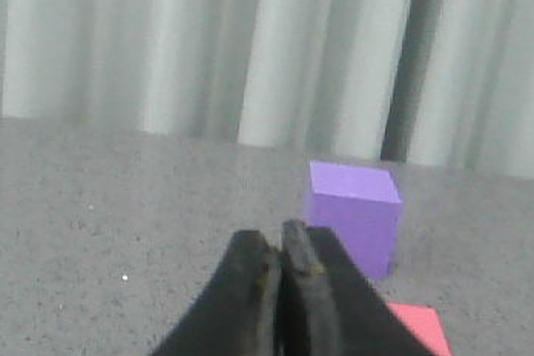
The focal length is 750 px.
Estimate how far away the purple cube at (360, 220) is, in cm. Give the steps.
Physical span ≈ 6.3 cm
Endpoints: (304, 212), (396, 226)
Apparent span = √((396 − 304)² + (226 − 212)²) = 93 px
Distance from the camera = focal length × physical span ÷ apparent span = 750 × 6.3 ÷ 93 = 50.8 cm
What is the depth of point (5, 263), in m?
0.478
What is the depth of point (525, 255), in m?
0.593
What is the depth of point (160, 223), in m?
0.561
